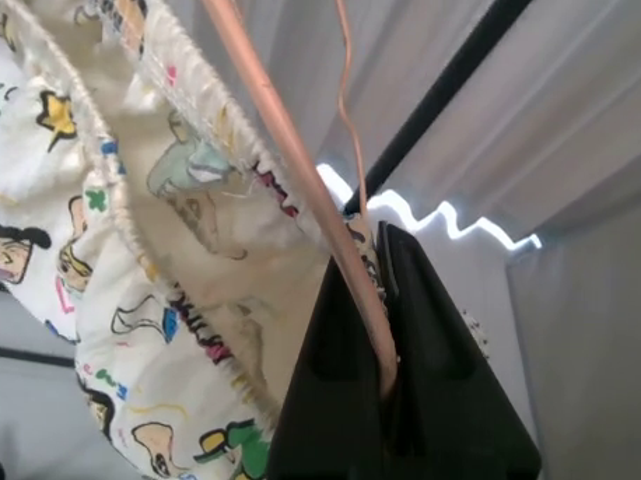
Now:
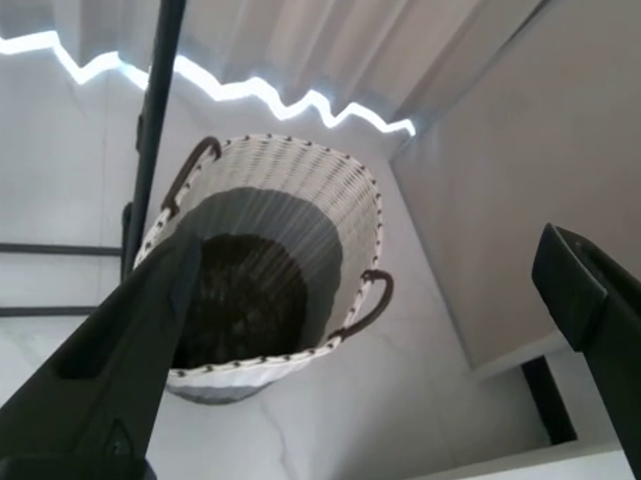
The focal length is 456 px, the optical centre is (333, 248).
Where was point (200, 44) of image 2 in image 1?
[345, 159]
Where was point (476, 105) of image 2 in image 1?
[611, 252]
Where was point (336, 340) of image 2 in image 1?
out of view
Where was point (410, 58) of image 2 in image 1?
[548, 190]
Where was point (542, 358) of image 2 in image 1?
out of view
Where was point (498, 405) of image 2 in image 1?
out of view
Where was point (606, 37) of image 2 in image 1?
out of view
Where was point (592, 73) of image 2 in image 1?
out of view
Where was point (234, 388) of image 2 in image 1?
out of view
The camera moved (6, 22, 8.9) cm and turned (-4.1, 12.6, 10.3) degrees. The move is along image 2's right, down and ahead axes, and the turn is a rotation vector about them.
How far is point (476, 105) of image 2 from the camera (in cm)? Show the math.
Match in image 1: (611, 252)
Lens distortion: small
Without the rotation = (611, 252) rotated by (4.1, -12.6, -10.3) degrees = (483, 184)
Parallax in y = 184 - 105 = 79 px
Pixels from centre = 184 - 248 = -64 px
Depth = (focal length * move down - pixels from centre * move ahead) / parallax = (456 * 22 - (-64) * 8.9) / 79 = (10032 - (-569.6)) / 79 = 10601.6 / 79 = 134.2 cm
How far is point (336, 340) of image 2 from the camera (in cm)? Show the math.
Match in image 1: out of view, so can't triangulate
Estimated depth ≈ 63.8 cm
